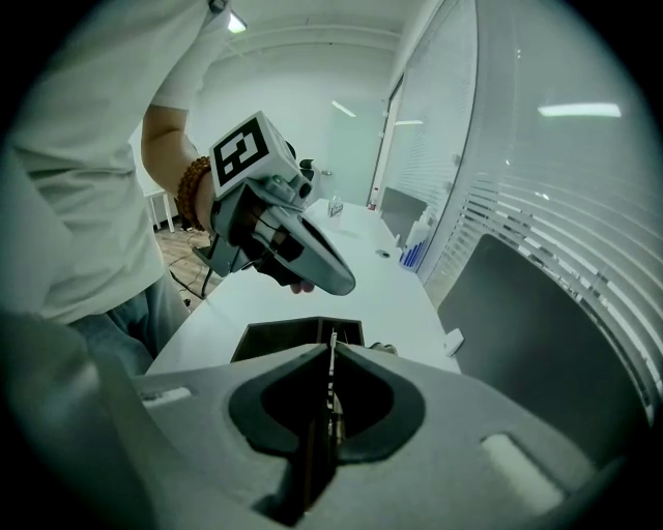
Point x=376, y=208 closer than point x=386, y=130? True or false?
true
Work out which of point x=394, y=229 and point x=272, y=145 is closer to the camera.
point x=272, y=145
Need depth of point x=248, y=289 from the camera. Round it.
36 centimeters
